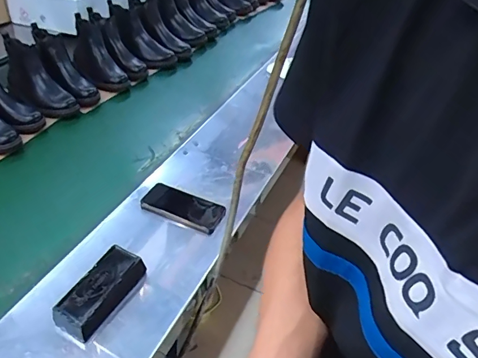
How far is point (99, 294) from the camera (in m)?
0.647
